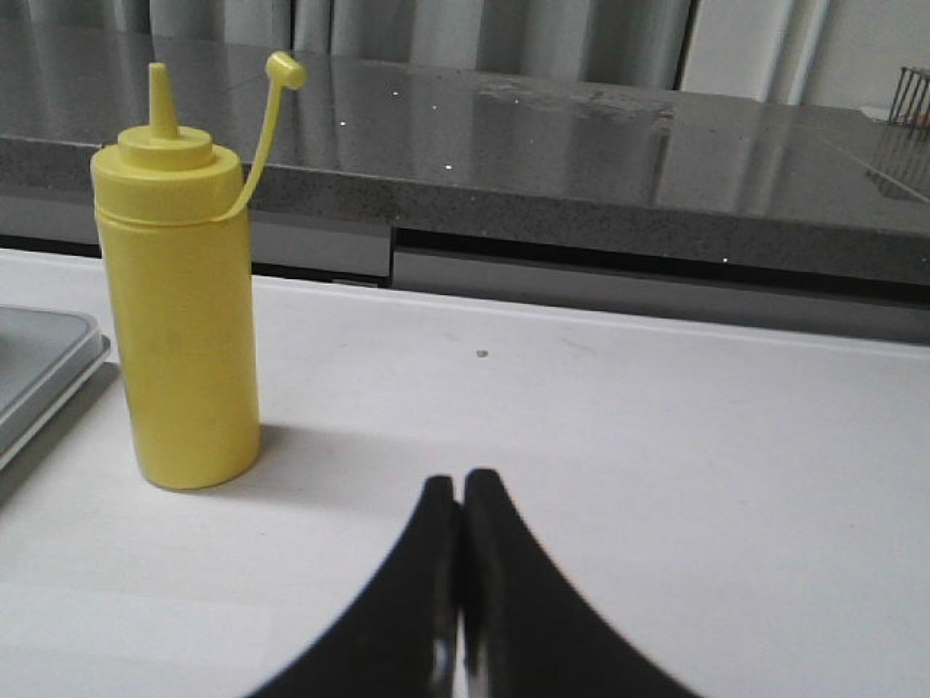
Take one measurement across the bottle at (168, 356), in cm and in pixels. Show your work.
Physical size ≈ 17.5 cm
Endpoints: (153, 483), (196, 128)
Size in pixels = √((196 − 153)² + (483 − 128)²) = 358 px
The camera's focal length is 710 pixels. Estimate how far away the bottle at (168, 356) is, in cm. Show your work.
Distance from the camera = focal length × physical size / size in pixels = 710 × 17.5 / 358 = 34.7 cm
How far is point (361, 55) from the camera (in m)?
1.109
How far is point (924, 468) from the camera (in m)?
0.434
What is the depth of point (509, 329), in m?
0.552
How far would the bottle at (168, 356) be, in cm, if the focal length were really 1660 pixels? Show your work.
Distance from the camera = focal length × physical size / size in pixels = 1660 × 17.5 / 358 = 81.1 cm
